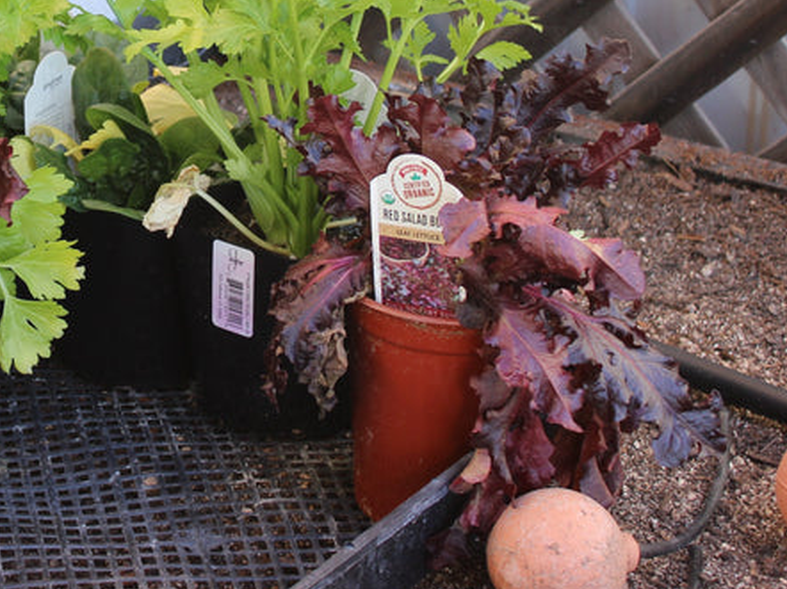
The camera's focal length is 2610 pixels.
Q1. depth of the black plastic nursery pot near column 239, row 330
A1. 58.5 in

